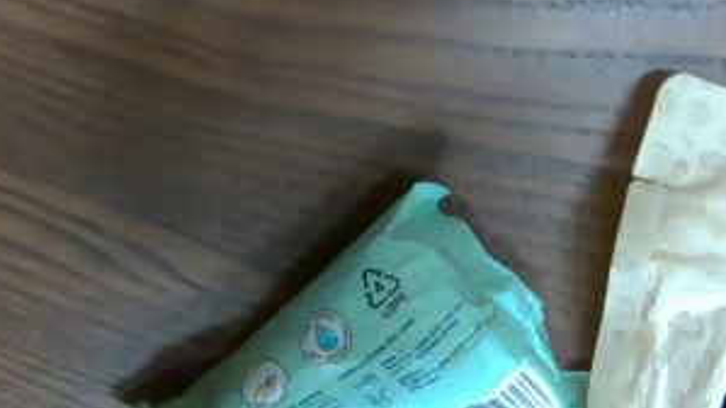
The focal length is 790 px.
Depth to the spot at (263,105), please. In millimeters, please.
205 mm
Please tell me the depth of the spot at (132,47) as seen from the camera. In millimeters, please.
202 mm
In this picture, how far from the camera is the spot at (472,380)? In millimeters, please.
198 mm
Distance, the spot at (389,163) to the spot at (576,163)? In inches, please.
1.9 in
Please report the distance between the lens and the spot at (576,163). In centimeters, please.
20.5 cm
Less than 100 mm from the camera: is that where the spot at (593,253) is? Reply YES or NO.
NO
